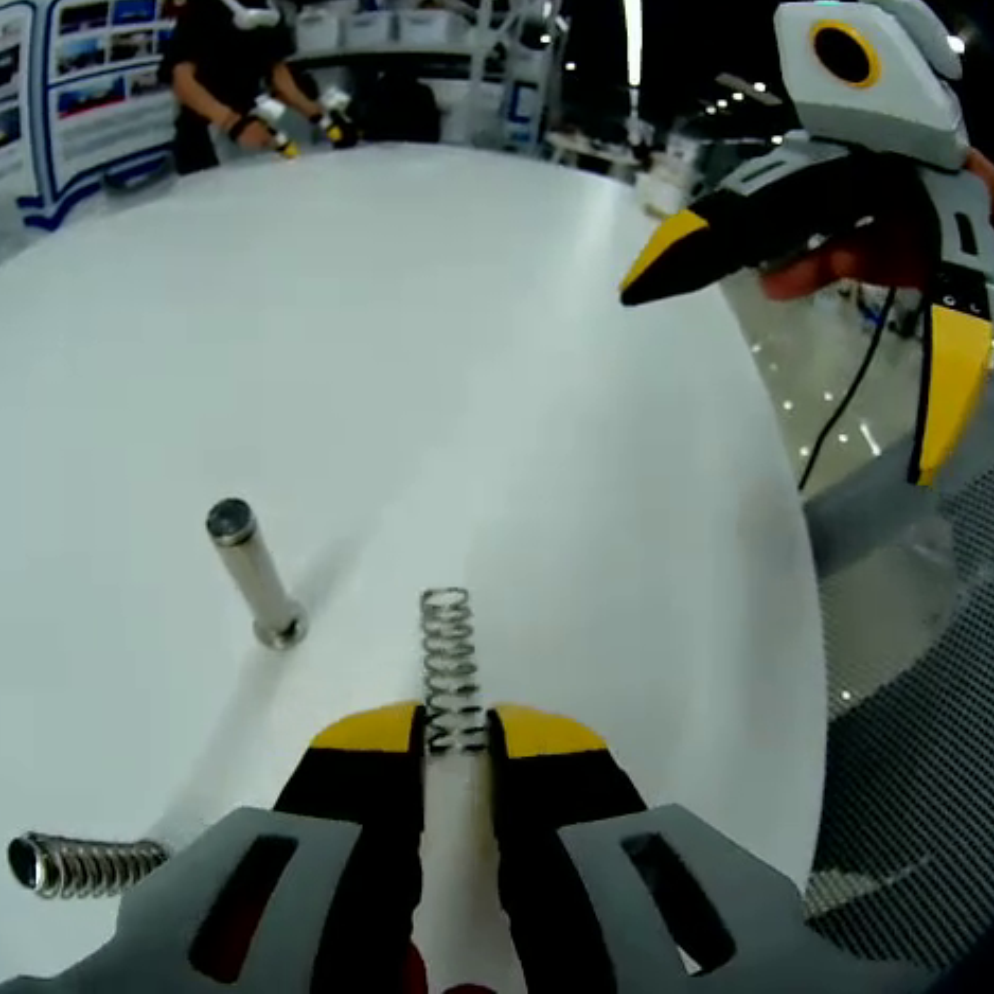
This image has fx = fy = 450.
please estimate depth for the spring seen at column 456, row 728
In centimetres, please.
11.8 centimetres.
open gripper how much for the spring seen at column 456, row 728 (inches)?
My estimate is 0.6 inches.
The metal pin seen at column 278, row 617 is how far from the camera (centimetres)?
Close to 12.2 centimetres.
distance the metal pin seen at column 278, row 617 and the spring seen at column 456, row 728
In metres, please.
0.061 metres
